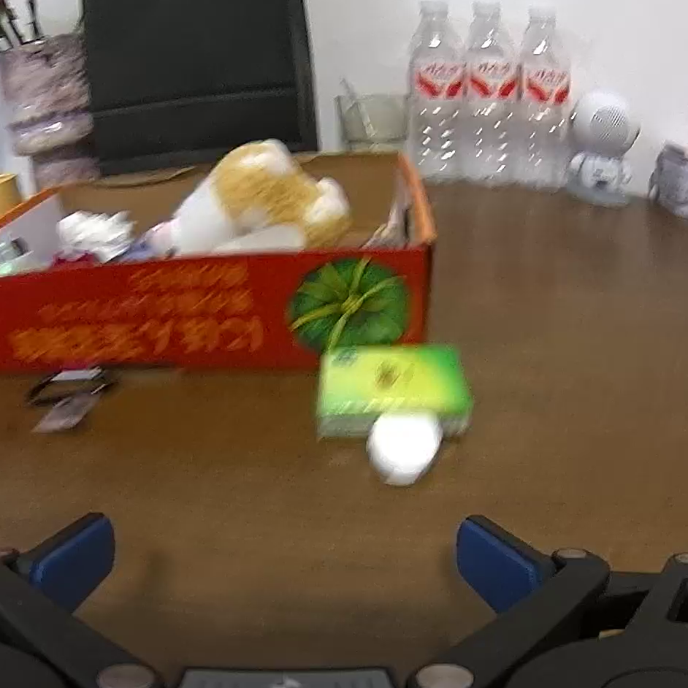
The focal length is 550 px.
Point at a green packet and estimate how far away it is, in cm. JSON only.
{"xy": [365, 383], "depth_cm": 24.3}
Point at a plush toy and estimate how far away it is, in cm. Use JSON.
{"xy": [255, 188], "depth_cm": 33.1}
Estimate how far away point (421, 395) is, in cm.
23.2
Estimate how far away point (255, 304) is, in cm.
26.8
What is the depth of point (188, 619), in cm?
17.5
